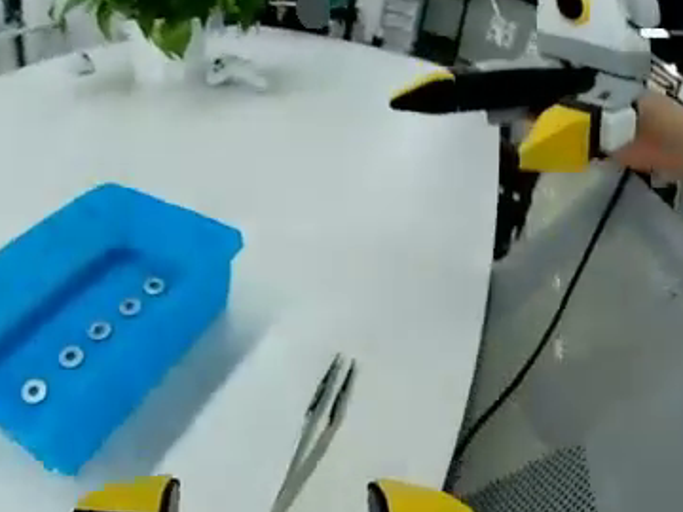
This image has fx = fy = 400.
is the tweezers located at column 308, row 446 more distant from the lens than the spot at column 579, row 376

No.

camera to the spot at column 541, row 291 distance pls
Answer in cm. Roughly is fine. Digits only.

30

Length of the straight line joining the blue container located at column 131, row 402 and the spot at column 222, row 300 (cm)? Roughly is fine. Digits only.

9

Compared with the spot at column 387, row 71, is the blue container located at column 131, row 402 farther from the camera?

No.

